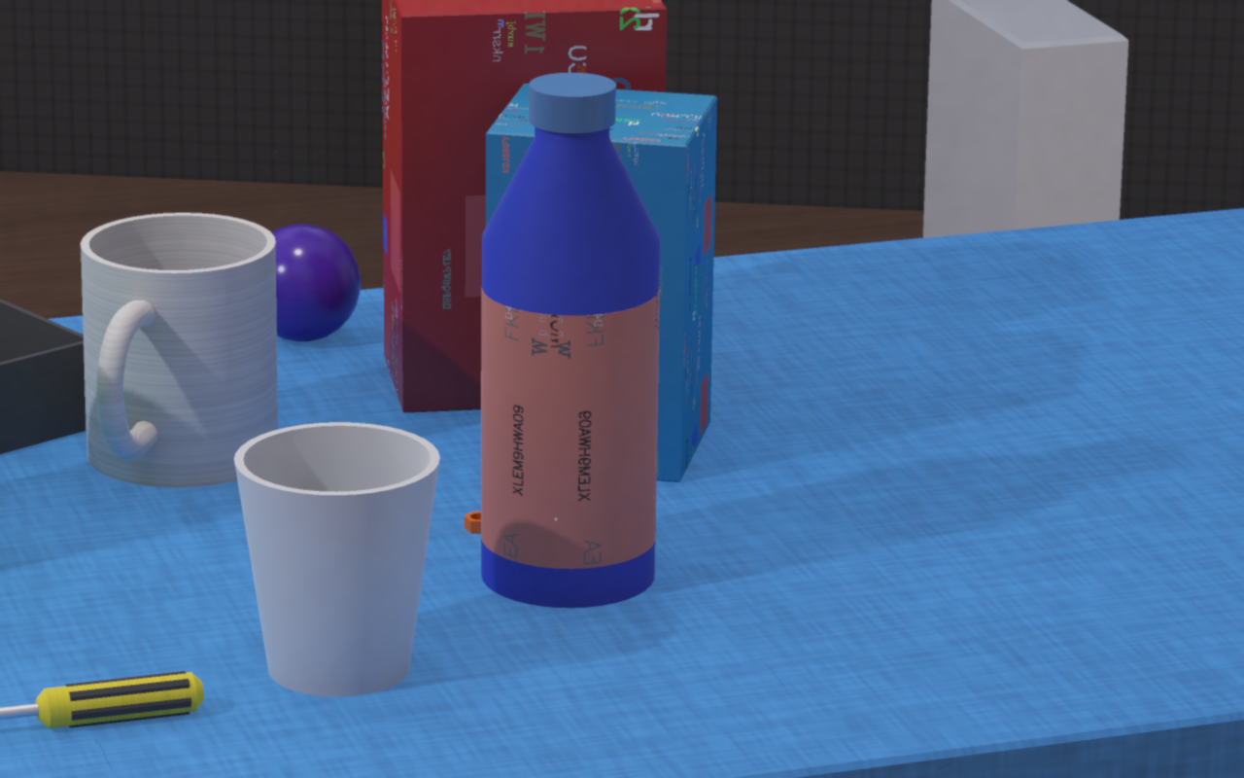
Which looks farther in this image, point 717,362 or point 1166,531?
point 717,362

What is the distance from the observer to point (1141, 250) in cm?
200.1

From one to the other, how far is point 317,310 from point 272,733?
0.372 meters

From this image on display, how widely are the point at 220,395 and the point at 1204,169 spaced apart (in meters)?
3.529

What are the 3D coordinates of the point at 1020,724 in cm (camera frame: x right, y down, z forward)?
(13.3, 11.2, 152.1)

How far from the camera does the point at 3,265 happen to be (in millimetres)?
4959

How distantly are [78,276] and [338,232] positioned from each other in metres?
0.316

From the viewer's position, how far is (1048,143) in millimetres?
3791

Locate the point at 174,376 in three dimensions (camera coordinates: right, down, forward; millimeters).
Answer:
(-166, -5, 1701)

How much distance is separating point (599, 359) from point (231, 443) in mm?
197

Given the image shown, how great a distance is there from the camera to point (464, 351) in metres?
1.790

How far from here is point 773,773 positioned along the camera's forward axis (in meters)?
1.483

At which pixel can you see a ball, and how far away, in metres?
(313, 282), 1.846 metres

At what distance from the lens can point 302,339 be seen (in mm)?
1863

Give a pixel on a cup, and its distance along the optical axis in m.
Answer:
(337, 550), 1.509 m

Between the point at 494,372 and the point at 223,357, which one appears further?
the point at 223,357

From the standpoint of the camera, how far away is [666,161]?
168.5cm

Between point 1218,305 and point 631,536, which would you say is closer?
point 631,536

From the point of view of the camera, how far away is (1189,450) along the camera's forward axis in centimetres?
176.7
